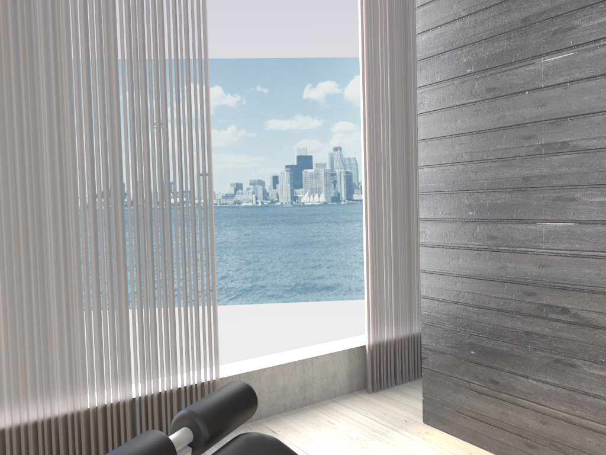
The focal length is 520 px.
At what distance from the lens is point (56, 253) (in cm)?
209

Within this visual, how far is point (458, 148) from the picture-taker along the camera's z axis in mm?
2342

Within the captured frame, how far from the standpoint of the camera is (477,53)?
224 centimetres

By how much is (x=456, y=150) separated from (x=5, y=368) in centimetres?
205

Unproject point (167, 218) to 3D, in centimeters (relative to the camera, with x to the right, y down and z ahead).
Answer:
(-60, -4, 232)

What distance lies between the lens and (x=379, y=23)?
3032mm

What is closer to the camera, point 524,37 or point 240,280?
point 524,37

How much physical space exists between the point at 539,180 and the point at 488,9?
758mm

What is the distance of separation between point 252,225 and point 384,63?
2878 cm

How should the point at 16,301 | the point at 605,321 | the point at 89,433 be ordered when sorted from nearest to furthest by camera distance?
the point at 605,321 → the point at 16,301 → the point at 89,433

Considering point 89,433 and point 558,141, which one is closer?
point 558,141

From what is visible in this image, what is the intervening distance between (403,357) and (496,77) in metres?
1.73

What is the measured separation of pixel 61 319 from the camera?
6.94 ft

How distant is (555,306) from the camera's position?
200 cm

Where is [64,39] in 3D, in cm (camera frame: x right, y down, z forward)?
(-94, -74, 207)

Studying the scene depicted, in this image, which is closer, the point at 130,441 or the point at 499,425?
the point at 130,441

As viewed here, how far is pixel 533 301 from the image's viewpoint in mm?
2079

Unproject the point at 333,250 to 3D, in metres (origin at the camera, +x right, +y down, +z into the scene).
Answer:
(1.86, 1.39, 32.04)

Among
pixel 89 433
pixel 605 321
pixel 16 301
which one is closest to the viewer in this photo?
pixel 605 321

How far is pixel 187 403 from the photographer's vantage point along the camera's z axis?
2395mm

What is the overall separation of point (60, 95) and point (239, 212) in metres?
29.6

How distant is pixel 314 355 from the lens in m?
2.91

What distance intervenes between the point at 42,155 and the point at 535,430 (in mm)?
2231
